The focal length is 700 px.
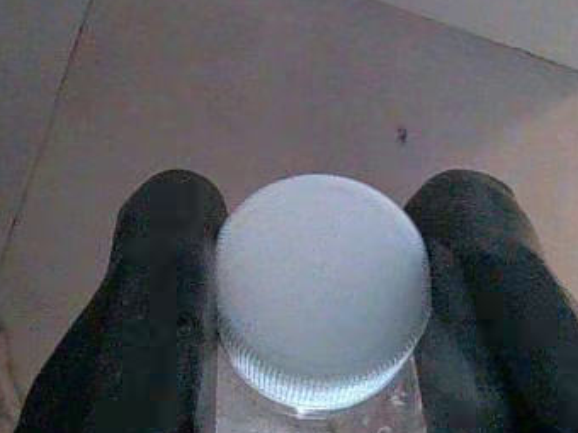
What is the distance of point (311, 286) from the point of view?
8.4 cm

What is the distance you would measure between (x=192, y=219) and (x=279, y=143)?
0.58m

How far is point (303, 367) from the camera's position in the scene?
82mm

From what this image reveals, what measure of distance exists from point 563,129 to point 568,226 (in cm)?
9.0

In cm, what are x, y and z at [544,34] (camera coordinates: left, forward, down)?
(-20.7, 56.0, -14.8)

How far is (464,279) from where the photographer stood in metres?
0.08

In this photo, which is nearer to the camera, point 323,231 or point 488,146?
point 323,231

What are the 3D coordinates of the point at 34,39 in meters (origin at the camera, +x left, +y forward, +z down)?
(0.254, 0.676, -0.177)

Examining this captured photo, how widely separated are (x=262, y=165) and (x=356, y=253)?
590mm

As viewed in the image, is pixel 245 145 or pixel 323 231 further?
pixel 245 145

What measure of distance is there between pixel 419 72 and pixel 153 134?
0.864ft

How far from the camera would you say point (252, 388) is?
0.313ft

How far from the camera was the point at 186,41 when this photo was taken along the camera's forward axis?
2.189 ft

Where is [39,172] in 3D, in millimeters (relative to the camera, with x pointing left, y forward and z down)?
(252, 690, -45)

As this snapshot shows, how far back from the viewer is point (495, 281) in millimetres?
80

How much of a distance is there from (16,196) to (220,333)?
2.181 feet

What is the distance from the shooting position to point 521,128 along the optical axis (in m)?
0.65

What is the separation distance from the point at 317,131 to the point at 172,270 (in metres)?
0.59

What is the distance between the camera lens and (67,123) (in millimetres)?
684

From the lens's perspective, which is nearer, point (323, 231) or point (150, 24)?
point (323, 231)

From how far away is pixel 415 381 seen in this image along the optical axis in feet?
0.32
